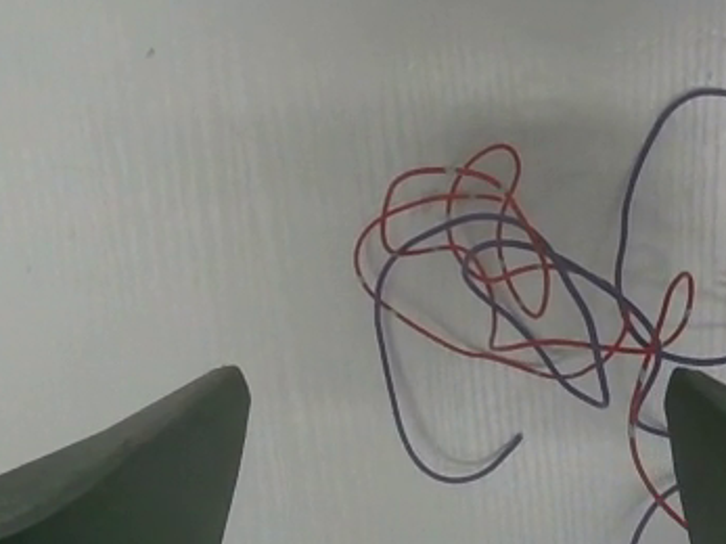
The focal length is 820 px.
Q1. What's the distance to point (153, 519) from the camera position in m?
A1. 0.109

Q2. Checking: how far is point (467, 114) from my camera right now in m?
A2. 0.238

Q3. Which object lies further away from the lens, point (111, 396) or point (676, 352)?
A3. point (111, 396)

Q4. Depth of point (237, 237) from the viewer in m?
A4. 0.264

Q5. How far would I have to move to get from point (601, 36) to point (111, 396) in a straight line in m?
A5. 0.197

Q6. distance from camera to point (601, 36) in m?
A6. 0.224

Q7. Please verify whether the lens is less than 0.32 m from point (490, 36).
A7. Yes

